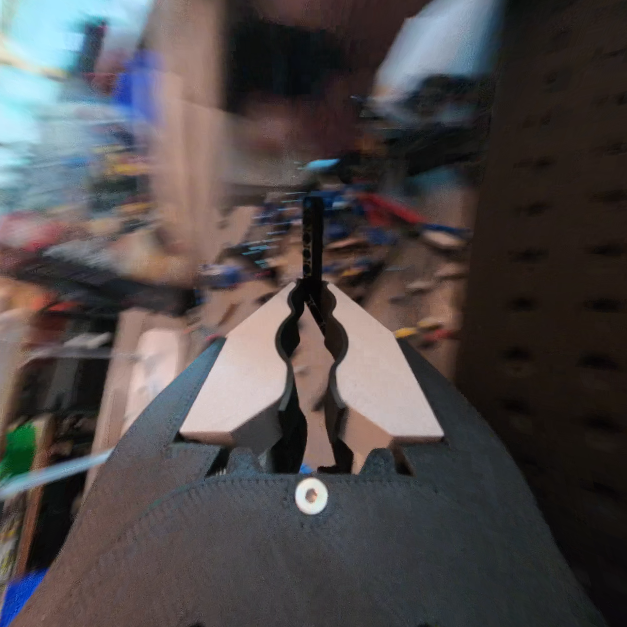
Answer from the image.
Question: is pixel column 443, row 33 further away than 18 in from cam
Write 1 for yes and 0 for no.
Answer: 0

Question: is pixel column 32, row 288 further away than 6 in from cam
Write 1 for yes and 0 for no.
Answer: 1

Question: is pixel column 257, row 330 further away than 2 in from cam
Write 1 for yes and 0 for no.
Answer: 1

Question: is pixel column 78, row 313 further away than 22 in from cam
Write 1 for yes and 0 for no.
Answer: 1

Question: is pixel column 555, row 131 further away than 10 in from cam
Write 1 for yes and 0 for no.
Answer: 0

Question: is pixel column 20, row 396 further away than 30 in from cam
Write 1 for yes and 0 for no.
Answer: 1

